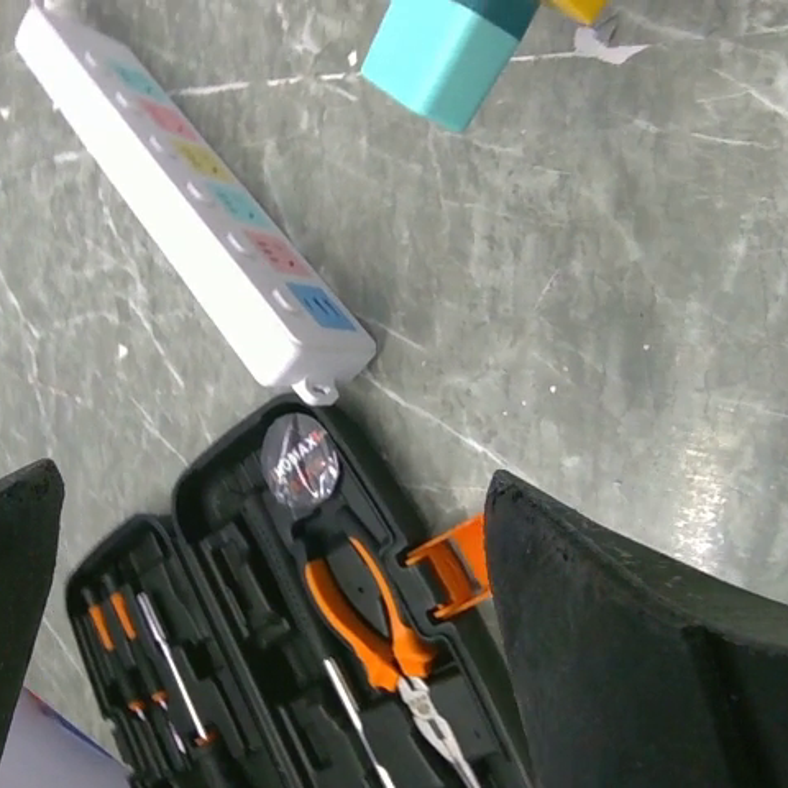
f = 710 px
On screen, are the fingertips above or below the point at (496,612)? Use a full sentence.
In the camera image, the fingertips are above the point at (496,612).
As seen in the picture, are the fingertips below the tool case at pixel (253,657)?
No.
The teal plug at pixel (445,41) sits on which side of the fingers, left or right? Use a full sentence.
For alignment with the teal plug at pixel (445,41), the direction of travel is right.
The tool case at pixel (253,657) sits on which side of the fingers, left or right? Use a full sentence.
For alignment with the tool case at pixel (253,657), the direction of travel is left.
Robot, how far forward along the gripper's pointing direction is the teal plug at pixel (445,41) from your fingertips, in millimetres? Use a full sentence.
Measured along the approach axis, the fingertips are short of the teal plug at pixel (445,41) by 135 mm.
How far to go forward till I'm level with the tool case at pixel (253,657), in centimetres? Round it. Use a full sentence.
Along where the gripper points, the separation between its tips and the tool case at pixel (253,657) is 7 cm.
